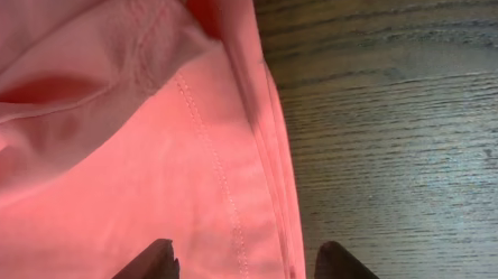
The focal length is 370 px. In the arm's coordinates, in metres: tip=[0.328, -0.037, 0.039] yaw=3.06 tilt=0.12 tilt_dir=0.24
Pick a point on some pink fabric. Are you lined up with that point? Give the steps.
Pink fabric: at (60, 166)
Going straight down, the gripper lands at: (260, 160)
Error right in the picture ≈ -0.081 m
Error up in the picture ≈ -0.007 m
Picture right, in the arm's axes = (cos(yaw), sin(yaw)) = (cos(3.06), sin(3.06)) = (-0.997, 0.082)
Picture up, in the arm's axes = (-sin(yaw), cos(yaw)) = (-0.082, -0.997)
Move = error right × picture right + error up × picture up = -0.081 × (-0.997, 0.082) + (-0.007) × (-0.082, -0.997) = (0.081, 0.000) m
Goal = tip + move = (0.328, -0.037) + (0.081, 0.000) = (0.409, -0.037) m
Length of the move = √(0.081² + 0.000²) = 0.081 m
Lined up (within 0.02 m)? 0.081 ≥ 0.02, so no
